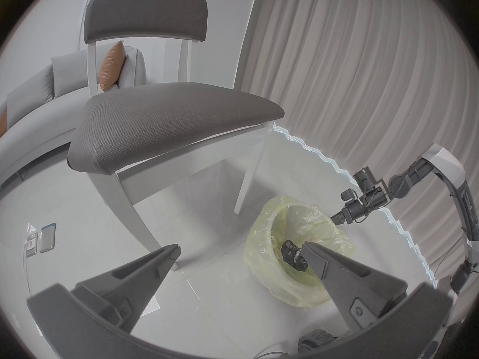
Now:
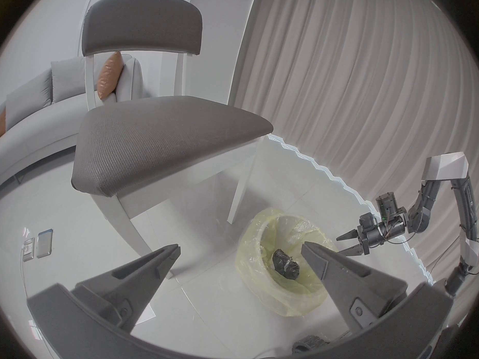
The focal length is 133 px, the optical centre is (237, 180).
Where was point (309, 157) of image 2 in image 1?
[316, 149]
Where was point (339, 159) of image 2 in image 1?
[345, 151]
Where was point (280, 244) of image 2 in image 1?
[290, 235]
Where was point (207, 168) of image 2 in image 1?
[217, 151]
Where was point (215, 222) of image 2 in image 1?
[222, 213]
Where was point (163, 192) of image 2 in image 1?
[170, 175]
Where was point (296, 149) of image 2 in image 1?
[302, 141]
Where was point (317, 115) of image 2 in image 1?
[323, 107]
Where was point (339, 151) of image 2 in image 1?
[345, 144]
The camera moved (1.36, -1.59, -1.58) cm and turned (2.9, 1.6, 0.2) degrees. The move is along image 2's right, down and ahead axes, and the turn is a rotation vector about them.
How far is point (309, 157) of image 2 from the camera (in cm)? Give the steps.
Match in image 1: (316, 149)
Lens distortion: too large to triangulate
Estimated depth ≈ 137.3 cm
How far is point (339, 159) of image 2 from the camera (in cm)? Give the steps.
Match in image 1: (345, 151)
Lens distortion: too large to triangulate
Estimated depth ≈ 110.7 cm
